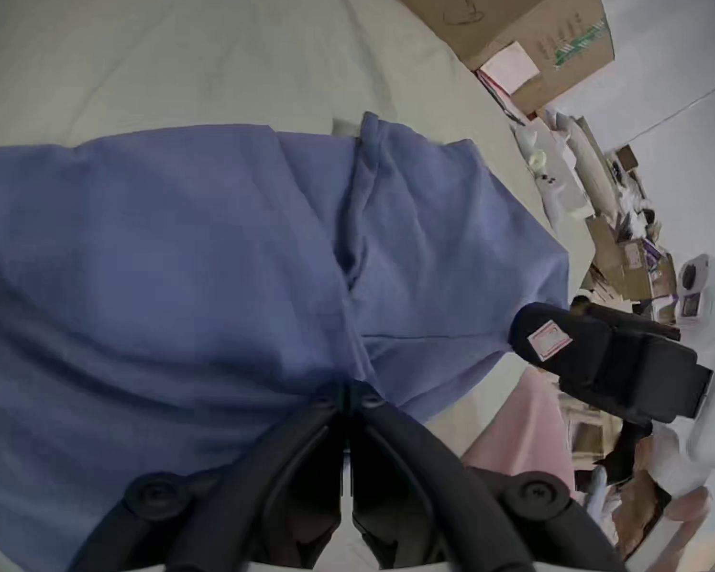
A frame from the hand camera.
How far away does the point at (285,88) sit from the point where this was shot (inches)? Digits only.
6
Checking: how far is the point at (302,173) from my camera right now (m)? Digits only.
0.13
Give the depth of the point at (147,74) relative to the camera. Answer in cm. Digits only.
10
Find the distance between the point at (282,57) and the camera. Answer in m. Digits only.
0.16
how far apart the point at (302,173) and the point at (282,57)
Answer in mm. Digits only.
134
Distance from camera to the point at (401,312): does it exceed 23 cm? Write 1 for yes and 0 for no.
0
